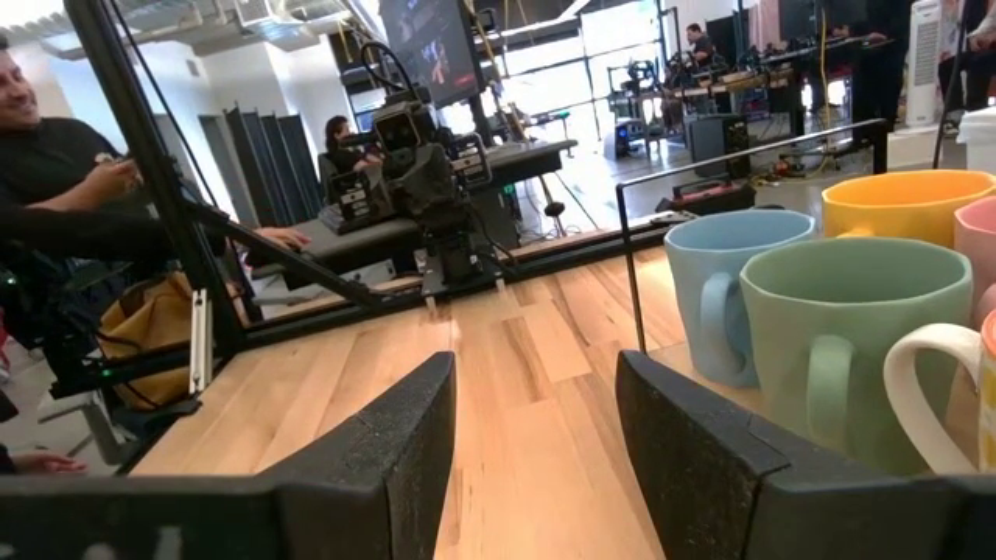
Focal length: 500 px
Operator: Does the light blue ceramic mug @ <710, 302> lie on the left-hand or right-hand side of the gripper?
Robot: right
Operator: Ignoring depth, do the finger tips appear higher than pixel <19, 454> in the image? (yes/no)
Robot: yes
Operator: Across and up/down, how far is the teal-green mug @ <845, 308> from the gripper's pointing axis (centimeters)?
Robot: 13.3 centimeters to the right and 2.6 centimeters down
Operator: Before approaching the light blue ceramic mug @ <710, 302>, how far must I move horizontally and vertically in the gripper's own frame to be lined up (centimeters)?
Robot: 10.8 centimeters to the right and 5.2 centimeters down
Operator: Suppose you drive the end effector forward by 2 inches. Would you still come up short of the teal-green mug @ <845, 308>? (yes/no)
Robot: yes
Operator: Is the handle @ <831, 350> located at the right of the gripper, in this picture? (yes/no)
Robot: yes
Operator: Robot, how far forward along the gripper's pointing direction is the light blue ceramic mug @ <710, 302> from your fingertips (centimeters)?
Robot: approx. 16.1 centimeters
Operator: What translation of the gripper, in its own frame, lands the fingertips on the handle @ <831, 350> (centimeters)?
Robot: 12.7 centimeters to the right, 4.2 centimeters down and 8.6 centimeters forward
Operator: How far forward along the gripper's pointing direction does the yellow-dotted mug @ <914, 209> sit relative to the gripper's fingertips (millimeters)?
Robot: approx. 190 millimeters
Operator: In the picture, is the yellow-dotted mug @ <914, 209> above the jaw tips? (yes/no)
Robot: yes
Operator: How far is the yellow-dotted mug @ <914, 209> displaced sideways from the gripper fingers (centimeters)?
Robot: 23.2 centimeters to the right
